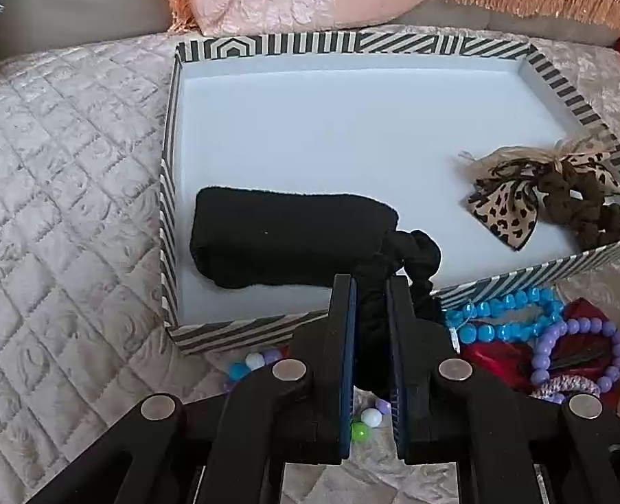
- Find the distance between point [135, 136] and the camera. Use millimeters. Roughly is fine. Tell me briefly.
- Its depth is about 284 millimetres.
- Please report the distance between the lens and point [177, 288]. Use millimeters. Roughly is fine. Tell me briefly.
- About 210 millimetres.
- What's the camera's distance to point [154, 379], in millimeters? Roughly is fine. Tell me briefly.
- Point [154, 379] sits about 194 millimetres away.
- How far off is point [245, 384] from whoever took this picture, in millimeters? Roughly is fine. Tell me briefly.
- Point [245, 384] sits about 81 millimetres away.
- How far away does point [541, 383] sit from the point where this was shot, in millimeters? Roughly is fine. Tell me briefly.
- 172 millimetres.
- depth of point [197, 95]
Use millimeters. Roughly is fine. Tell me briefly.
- It's roughly 302 millimetres from the lens.
